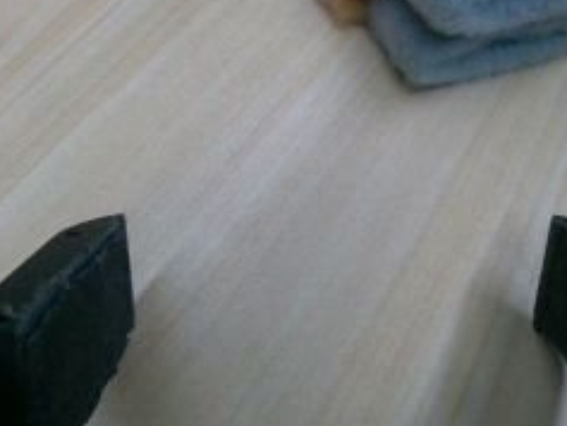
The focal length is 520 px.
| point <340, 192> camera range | 118 mm. |
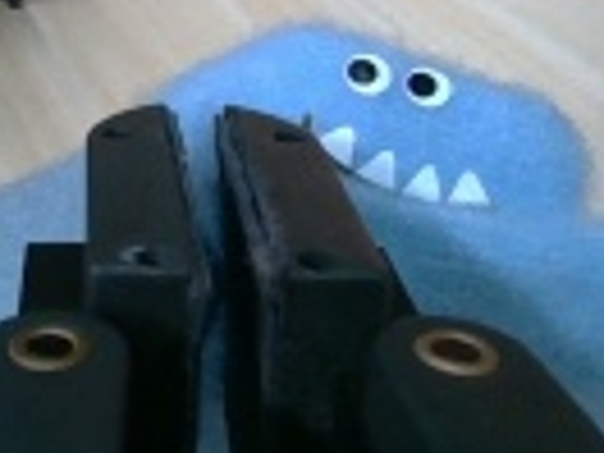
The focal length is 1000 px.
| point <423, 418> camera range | 68 mm. |
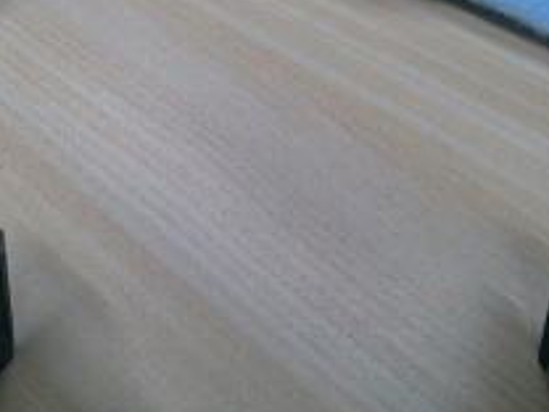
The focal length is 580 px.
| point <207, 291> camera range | 104 mm. |
